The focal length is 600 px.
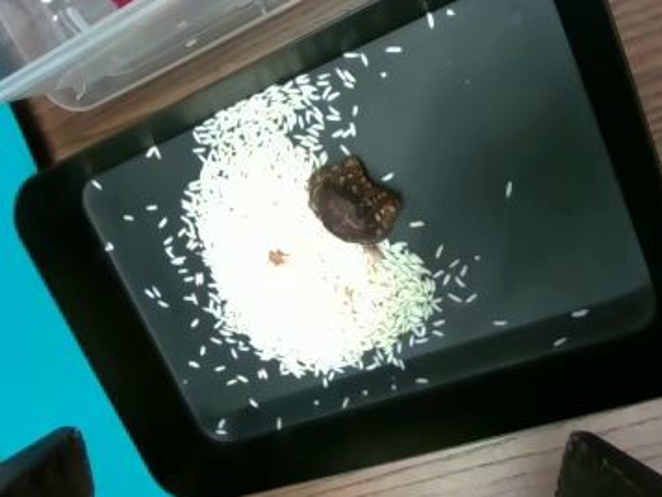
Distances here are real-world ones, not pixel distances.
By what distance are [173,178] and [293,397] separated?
0.133 m

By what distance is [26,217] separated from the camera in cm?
28.4

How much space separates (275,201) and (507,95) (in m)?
0.116

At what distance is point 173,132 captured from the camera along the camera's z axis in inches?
11.55

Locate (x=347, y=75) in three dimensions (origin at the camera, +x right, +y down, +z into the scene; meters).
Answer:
(0.007, -0.077, 0.267)

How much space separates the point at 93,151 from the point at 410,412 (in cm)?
20.1

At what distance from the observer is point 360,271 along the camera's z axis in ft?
0.965

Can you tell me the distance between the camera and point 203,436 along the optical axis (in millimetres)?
345

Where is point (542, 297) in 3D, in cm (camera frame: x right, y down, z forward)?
(9.8, 2.3, 28.1)

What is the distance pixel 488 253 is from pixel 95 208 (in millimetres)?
203

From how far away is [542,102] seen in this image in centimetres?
25.5

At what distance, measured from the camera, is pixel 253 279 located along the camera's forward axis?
308mm

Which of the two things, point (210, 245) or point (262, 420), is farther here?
point (262, 420)

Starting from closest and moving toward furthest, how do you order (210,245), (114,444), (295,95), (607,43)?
1. (607,43)
2. (295,95)
3. (210,245)
4. (114,444)

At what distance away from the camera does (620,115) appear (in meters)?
0.236

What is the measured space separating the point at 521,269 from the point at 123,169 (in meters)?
0.203

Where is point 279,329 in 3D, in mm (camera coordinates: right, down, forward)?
(-27, 42, 314)

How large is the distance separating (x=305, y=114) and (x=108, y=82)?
0.100 meters

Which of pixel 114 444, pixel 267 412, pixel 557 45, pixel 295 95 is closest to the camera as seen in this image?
pixel 557 45

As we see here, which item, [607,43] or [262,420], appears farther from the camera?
[262,420]

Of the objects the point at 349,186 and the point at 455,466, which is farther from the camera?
the point at 455,466

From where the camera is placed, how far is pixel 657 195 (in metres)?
0.229

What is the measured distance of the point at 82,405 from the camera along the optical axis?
36.1 centimetres
